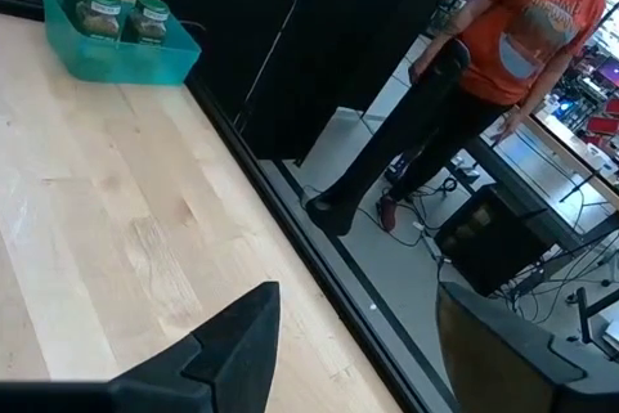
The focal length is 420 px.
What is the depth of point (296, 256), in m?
0.541
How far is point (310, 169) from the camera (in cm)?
232.1
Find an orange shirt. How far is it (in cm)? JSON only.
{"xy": [537, 23], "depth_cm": 158.7}
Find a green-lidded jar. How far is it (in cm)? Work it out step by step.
Location: (144, 28)
Edge pixels: (128, 16), (165, 22)
Size in the image = sqrt((165 - 128)^2 + (22 - 16)^2) = 37 px
Real size: about 4.9 cm
Distance = focal length * real size / size in the image = 420 * 4.9 / 37 = 55.6 cm
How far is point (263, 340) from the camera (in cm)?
8.4
